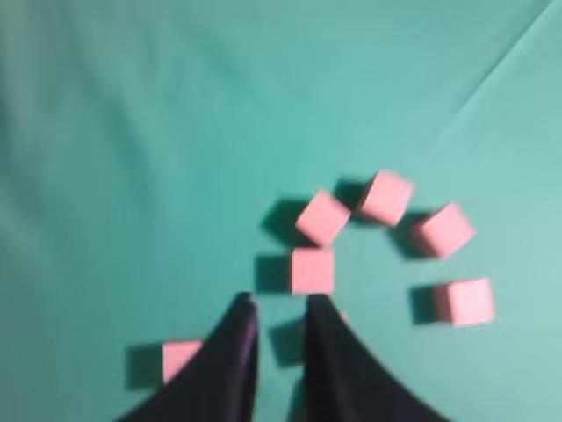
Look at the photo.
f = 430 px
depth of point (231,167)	13.2in.
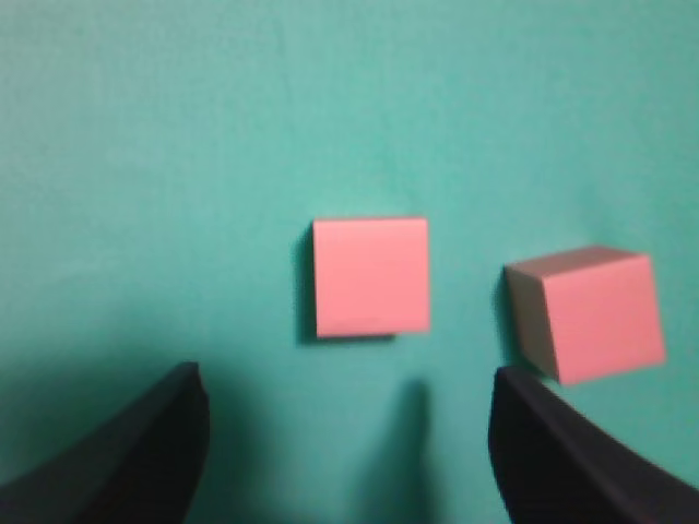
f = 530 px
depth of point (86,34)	6.4in.
